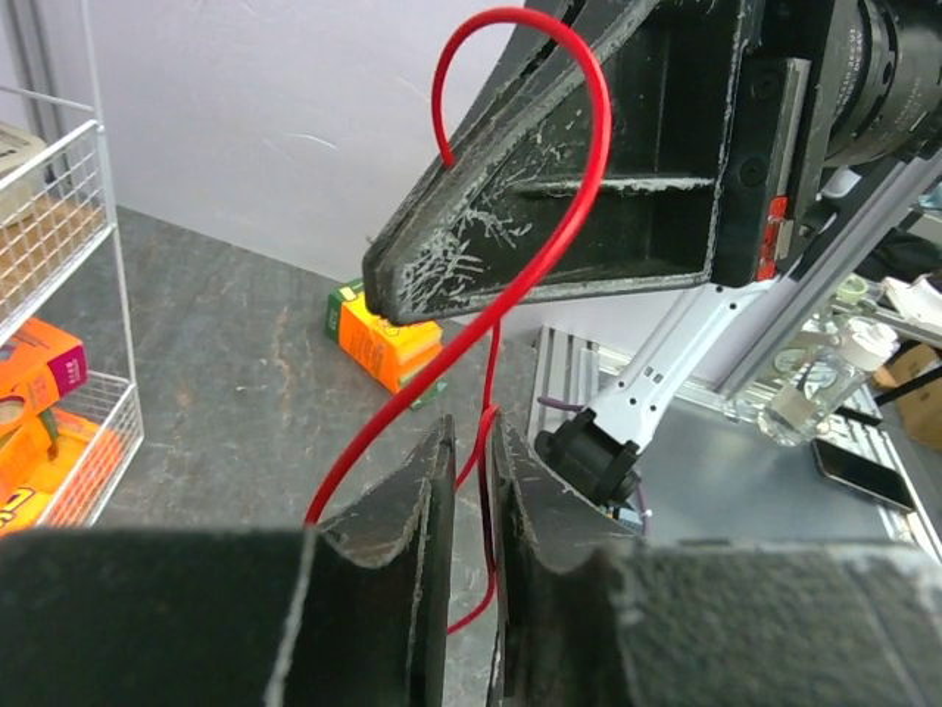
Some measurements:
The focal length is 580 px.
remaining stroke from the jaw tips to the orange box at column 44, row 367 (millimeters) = 184
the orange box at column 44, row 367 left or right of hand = left
